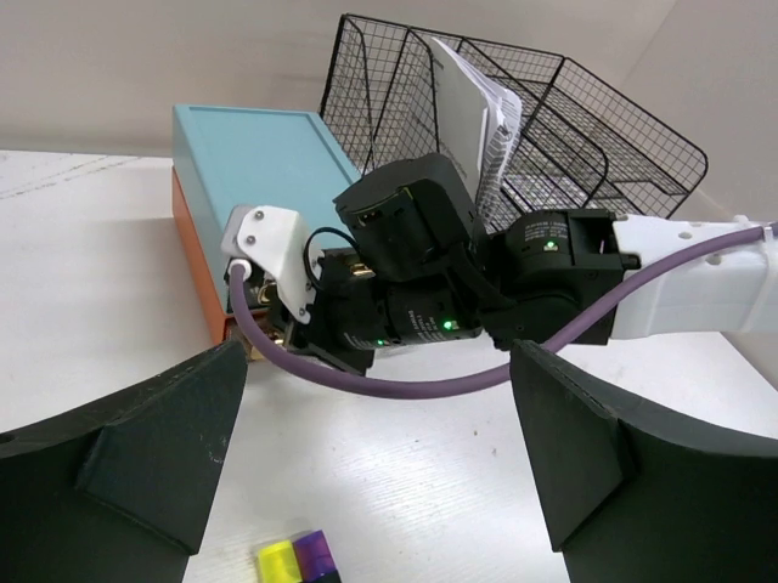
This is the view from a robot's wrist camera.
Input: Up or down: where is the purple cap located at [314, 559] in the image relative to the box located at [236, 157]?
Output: Down
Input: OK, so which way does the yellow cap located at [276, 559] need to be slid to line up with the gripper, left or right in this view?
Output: Right
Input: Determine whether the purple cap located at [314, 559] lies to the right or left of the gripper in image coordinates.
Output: Left
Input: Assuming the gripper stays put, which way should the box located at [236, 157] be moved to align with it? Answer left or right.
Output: Right
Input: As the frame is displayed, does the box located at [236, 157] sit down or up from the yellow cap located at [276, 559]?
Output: Up
